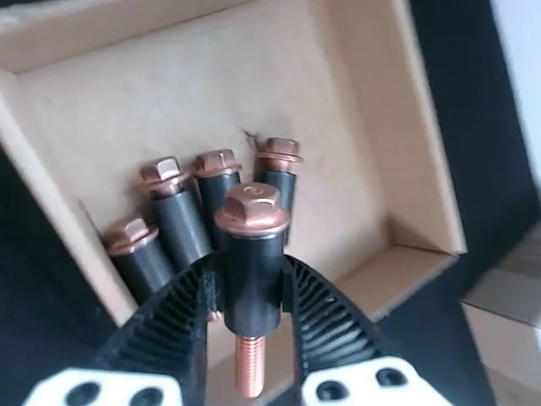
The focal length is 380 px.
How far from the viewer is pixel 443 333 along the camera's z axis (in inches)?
11.46

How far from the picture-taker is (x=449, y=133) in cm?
28.3

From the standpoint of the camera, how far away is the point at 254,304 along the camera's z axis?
0.398ft

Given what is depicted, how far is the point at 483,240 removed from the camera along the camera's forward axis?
1.014 feet

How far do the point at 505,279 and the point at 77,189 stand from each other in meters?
0.30

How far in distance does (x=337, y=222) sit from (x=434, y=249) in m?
0.06

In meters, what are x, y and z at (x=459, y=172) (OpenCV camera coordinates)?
(0.146, -0.019, 0.291)

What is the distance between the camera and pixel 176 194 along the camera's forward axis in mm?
168

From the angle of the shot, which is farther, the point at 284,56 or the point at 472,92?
the point at 472,92

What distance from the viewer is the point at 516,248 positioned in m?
0.33

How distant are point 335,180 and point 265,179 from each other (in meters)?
0.05

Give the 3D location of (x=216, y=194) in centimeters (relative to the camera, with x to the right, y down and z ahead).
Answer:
(-2.3, -0.1, 18.0)

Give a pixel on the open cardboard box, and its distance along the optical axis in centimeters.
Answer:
(371,160), 23.4 centimeters

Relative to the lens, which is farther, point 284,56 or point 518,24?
point 518,24

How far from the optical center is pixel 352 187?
9.35 inches

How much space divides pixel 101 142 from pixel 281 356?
13.1 cm

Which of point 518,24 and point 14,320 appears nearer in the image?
point 14,320

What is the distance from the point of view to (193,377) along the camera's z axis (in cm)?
8.3
